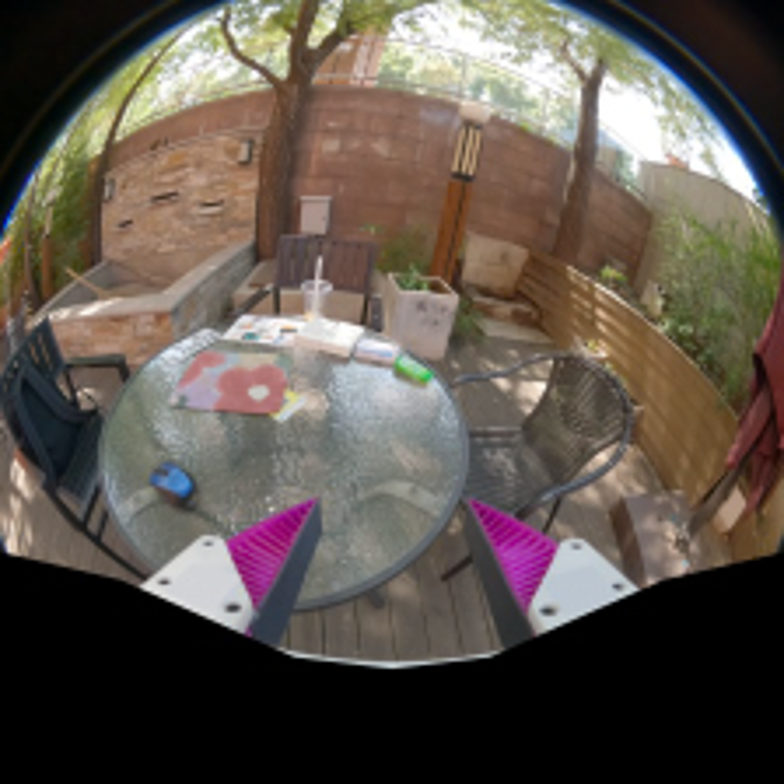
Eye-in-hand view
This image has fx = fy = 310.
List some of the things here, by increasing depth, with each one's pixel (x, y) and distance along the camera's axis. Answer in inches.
1. blue computer mouse: [169, 481], 13.9 in
2. red floral placemat: [218, 379], 23.3 in
3. green plastic object: [407, 365], 28.3 in
4. clear plastic cup: [313, 295], 31.1 in
5. black wicker chair: [526, 467], 39.5 in
6. brown wooden chair: [348, 267], 54.1 in
7. white planter: [421, 323], 80.2 in
8. wooden lamp post: [453, 225], 82.9 in
9. white box: [313, 208], 109.8 in

